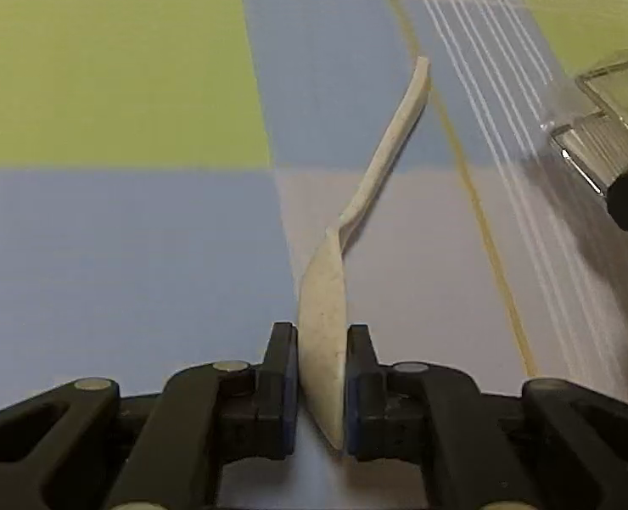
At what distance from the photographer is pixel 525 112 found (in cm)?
25.1

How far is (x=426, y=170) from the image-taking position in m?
0.22

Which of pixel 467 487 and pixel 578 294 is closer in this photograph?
pixel 467 487

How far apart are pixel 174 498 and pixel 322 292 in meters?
0.11

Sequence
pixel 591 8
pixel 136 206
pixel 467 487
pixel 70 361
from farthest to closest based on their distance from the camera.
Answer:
pixel 591 8 → pixel 136 206 → pixel 70 361 → pixel 467 487

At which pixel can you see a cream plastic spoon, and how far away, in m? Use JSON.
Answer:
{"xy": [382, 170], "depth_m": 0.217}

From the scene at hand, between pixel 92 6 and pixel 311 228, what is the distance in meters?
0.13

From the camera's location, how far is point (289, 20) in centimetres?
24.6

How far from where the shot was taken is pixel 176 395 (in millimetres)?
98

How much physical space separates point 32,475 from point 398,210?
161 mm

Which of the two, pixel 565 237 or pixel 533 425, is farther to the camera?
pixel 565 237

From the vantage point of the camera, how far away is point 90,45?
0.22m

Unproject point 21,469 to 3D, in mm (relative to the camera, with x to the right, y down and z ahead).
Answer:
(-36, 27, 69)

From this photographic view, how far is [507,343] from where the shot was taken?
7.68 inches

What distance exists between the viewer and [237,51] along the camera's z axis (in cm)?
23.1

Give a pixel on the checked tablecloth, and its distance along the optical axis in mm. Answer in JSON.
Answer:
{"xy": [68, 68], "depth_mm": 209}

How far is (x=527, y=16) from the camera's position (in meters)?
0.29

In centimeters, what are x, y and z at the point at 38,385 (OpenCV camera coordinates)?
(-7.4, 3.6, 15.7)

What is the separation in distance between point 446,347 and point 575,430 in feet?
0.36
